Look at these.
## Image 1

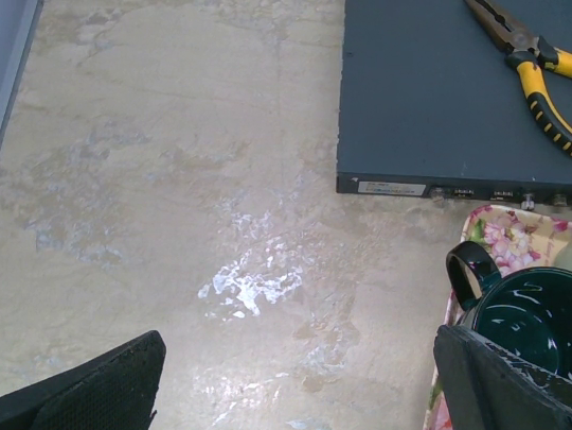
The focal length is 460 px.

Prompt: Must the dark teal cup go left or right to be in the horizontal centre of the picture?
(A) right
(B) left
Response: (B) left

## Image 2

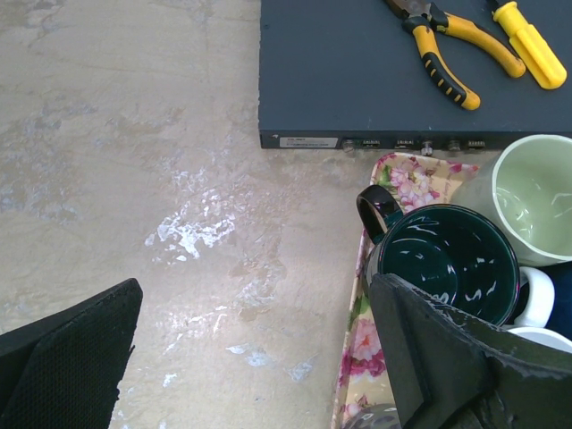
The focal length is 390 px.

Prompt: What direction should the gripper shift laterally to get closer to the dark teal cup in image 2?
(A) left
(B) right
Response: (B) right

